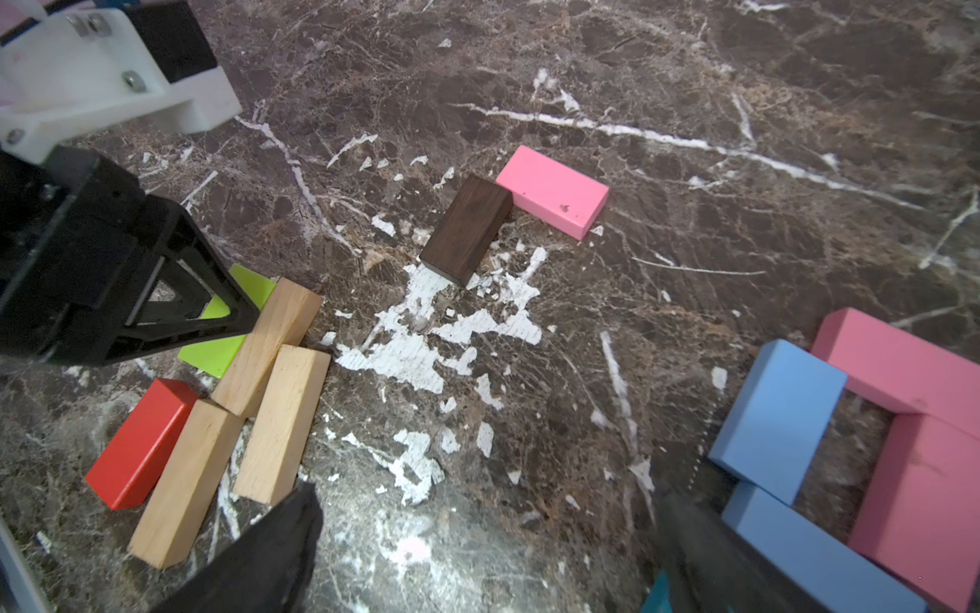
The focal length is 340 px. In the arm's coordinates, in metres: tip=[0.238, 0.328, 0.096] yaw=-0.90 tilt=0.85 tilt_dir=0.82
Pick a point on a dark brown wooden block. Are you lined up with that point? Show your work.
Dark brown wooden block: at (467, 230)
Going straight down, the gripper lands at: (514, 480)
Error right in the image: about -0.023 m
Error up in the image: about 0.124 m
Image right, in the arm's axes = (cos(yaw), sin(yaw)) = (cos(-0.90), sin(-0.90)) = (0.622, -0.783)
Image up, in the arm's axes = (-sin(yaw), cos(yaw)) = (0.783, 0.622)
Move = error right * image right + error up * image up = -0.023 * (0.622, -0.783) + 0.124 * (0.783, 0.622) = (0.083, 0.095) m
Target = tip + move = (0.238, 0.328) + (0.083, 0.095) = (0.321, 0.423) m
Length of the move = sqrt(0.083^2 + 0.095^2) = 0.126 m
Lined up (within 0.02 m)? 0.126 >= 0.02, so no
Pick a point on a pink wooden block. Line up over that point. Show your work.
Pink wooden block: at (553, 190)
Going straight down, the gripper lands at: (514, 480)
Error right in the image: about 0.028 m
Error up in the image: about 0.144 m
Image right, in the arm's axes = (cos(yaw), sin(yaw)) = (cos(-0.90), sin(-0.90)) = (0.622, -0.783)
Image up, in the arm's axes = (-sin(yaw), cos(yaw)) = (0.783, 0.622)
Move = error right * image right + error up * image up = 0.028 * (0.622, -0.783) + 0.144 * (0.783, 0.622) = (0.130, 0.068) m
Target = tip + move = (0.238, 0.328) + (0.130, 0.068) = (0.368, 0.396) m
Length of the move = sqrt(0.130^2 + 0.068^2) = 0.147 m
Lined up before moving (within 0.02 m)? 0.147 >= 0.02, so no
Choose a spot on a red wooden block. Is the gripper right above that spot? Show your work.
Red wooden block: at (140, 442)
Going straight down, the gripper lands at: (514, 480)
Error right in the image: about -0.211 m
Error up in the image: about 0.016 m
Image right, in the arm's axes = (cos(yaw), sin(yaw)) = (cos(-0.90), sin(-0.90)) = (0.622, -0.783)
Image up, in the arm's axes = (-sin(yaw), cos(yaw)) = (0.783, 0.622)
Move = error right * image right + error up * image up = -0.211 * (0.622, -0.783) + 0.016 * (0.783, 0.622) = (-0.119, 0.175) m
Target = tip + move = (0.238, 0.328) + (-0.119, 0.175) = (0.119, 0.503) m
Length of the move = sqrt((-0.119)^2 + 0.175^2) = 0.212 m
Lined up (within 0.02 m)? 0.212 >= 0.02, so no
